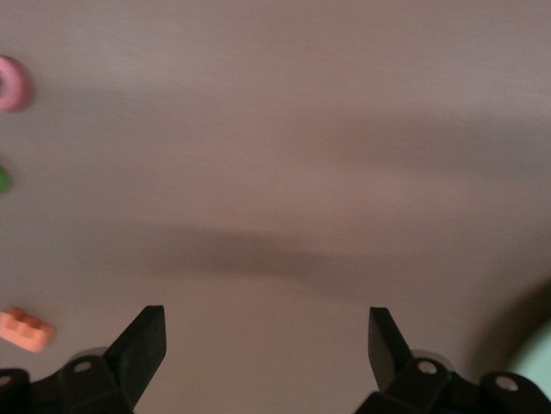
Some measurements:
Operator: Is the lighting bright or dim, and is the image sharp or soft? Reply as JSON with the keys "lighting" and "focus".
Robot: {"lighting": "dim", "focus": "soft"}
Operator: The point located at <23, 329> relative to the end effector axis, up/down, as seen from the wrist camera (centimetres)?
Robot: down by 4.2
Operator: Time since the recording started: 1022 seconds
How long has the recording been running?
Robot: The recording has been running for 1022 seconds.
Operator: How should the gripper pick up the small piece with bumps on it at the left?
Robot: Pinch it gently by opposite sides.
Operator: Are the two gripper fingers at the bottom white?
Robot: No, they're black.
